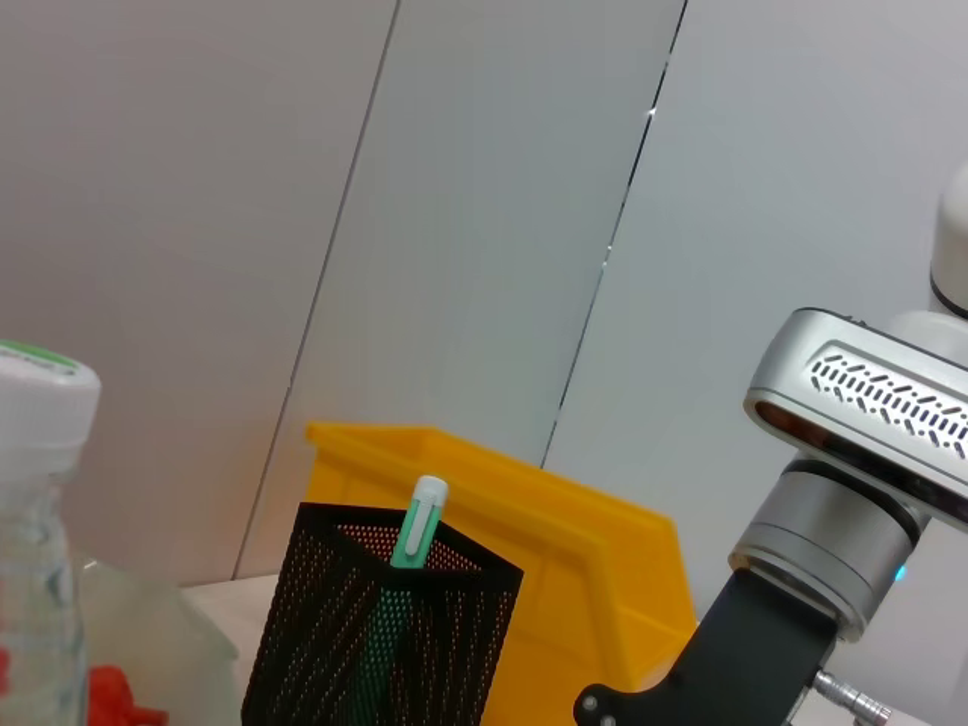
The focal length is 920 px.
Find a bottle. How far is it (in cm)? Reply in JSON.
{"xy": [38, 530], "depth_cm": 16.4}
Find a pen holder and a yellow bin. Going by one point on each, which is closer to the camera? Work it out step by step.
Pen holder: pixel (377, 636), depth ≈ 34.7 cm
Yellow bin: pixel (605, 560), depth ≈ 44.1 cm
Compare the depths: 34.7 < 44.1
Closer: pen holder
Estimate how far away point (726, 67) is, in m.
0.888
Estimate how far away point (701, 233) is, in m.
0.889
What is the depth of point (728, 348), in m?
0.870
